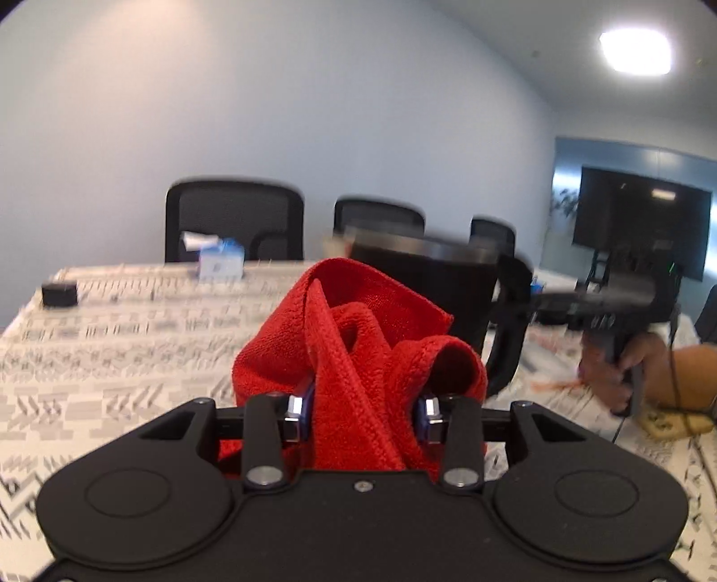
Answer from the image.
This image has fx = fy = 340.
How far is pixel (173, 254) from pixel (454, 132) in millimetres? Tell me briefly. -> They're about 2107 millimetres apart.
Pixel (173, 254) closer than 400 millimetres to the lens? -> No
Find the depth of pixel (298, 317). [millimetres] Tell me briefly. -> Maybe 132 millimetres.
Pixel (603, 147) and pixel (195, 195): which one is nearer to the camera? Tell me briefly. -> Pixel (195, 195) sits closer.
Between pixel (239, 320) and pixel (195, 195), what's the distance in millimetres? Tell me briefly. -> Roughly 600 millimetres in a straight line.
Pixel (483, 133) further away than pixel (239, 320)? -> Yes
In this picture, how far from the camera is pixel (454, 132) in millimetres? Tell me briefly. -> I'd estimate 2183 millimetres.
